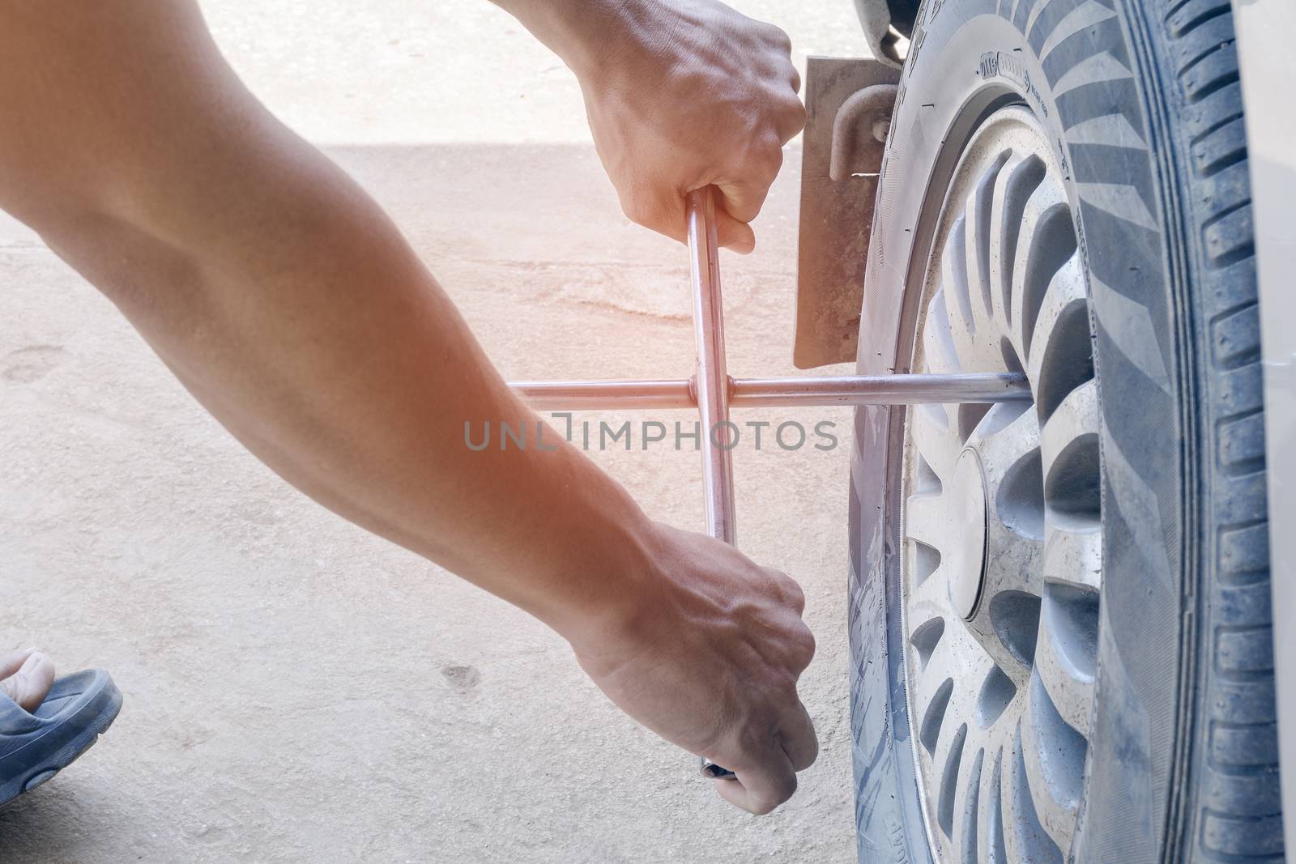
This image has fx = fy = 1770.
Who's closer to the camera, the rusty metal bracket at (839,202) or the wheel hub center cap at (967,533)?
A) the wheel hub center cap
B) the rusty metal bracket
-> A) the wheel hub center cap
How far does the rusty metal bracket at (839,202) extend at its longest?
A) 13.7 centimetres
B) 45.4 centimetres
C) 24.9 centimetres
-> C) 24.9 centimetres
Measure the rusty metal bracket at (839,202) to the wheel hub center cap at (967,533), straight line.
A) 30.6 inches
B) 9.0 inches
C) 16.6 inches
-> C) 16.6 inches
